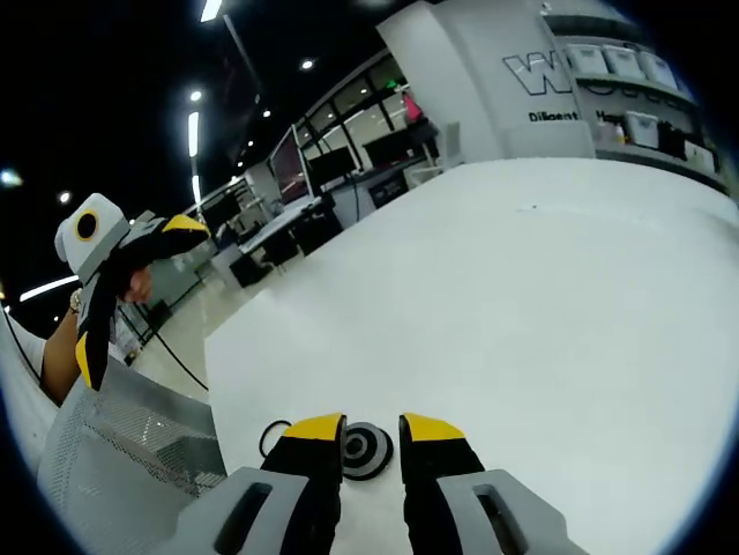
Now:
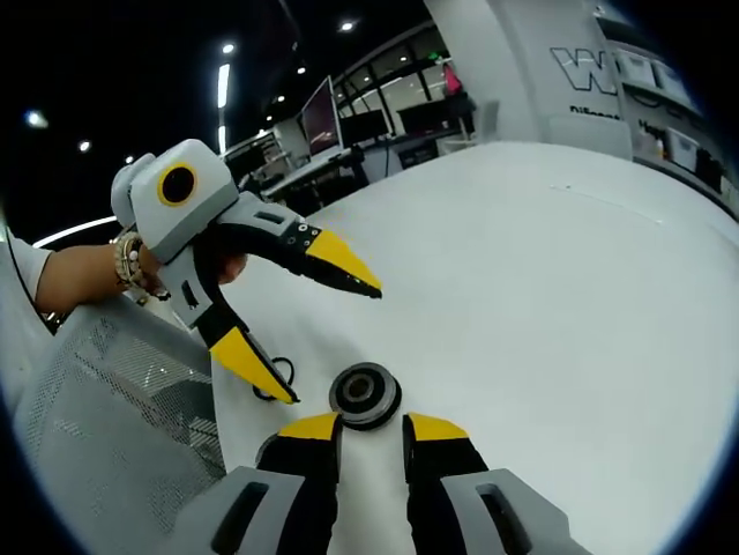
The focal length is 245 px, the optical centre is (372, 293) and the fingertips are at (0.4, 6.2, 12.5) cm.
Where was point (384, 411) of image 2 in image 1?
[378, 464]
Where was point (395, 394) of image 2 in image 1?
[387, 448]
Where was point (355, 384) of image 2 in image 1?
[350, 443]
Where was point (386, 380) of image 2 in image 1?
[378, 437]
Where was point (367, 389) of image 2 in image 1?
[362, 446]
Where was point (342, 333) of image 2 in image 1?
[332, 375]
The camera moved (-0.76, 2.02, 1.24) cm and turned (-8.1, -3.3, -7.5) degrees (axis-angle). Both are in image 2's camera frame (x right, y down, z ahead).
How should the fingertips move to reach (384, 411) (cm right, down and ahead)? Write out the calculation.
Match in image 1: (378, 464)
Lens distortion: too large to triangulate
Estimated depth ≈ 12.6 cm
Right of the camera ≈ 0.7 cm
Down from the camera ≈ 6.6 cm
Offset = (right, down, depth) - fingertips = (0.7, 6.6, 12.6) - (0.4, 6.2, 12.5) = (0.3, 0.4, 0.1) cm
If I closed now, would that point be between the fingertips? yes
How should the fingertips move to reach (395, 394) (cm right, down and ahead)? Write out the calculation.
Match in image 1: (387, 448)
Lens distortion: too large to triangulate
Estimated depth ≈ 13.5 cm
Right of the camera ≈ 1.3 cm
Down from the camera ≈ 5.9 cm
Offset = (right, down, depth) - fingertips = (1.3, 5.9, 13.5) - (0.4, 6.2, 12.5) = (0.9, -0.3, 1.0) cm
If I closed now, would that point be between the fingertips? maybe
